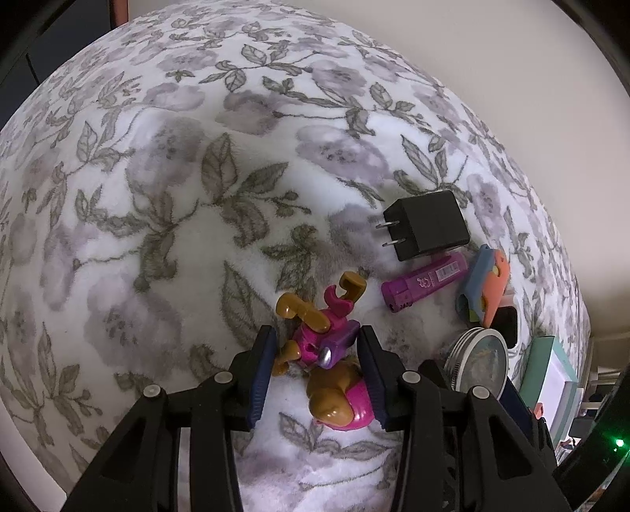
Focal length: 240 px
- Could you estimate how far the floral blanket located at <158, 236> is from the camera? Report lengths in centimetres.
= 12.3
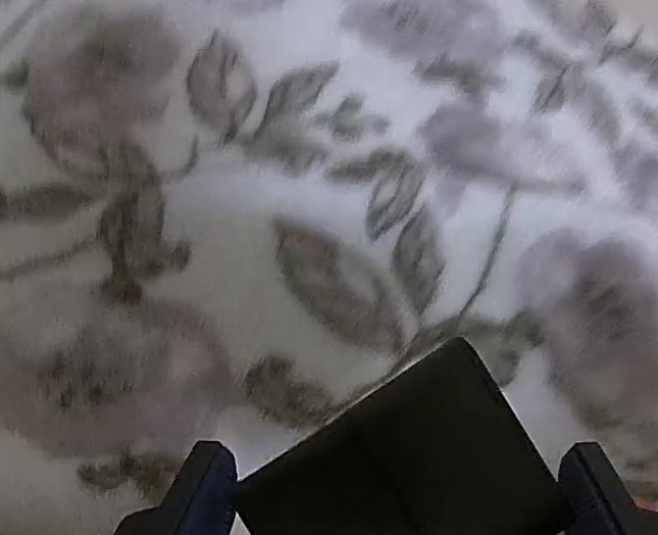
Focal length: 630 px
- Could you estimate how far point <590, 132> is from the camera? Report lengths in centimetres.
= 24.7
